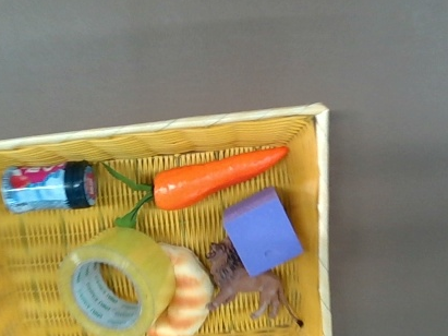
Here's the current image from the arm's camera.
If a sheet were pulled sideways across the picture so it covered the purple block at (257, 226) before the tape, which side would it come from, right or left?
right
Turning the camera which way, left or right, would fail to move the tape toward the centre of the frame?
right
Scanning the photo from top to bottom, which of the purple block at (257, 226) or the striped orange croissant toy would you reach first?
the purple block
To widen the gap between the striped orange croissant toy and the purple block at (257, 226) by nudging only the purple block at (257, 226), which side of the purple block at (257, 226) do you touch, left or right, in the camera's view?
left
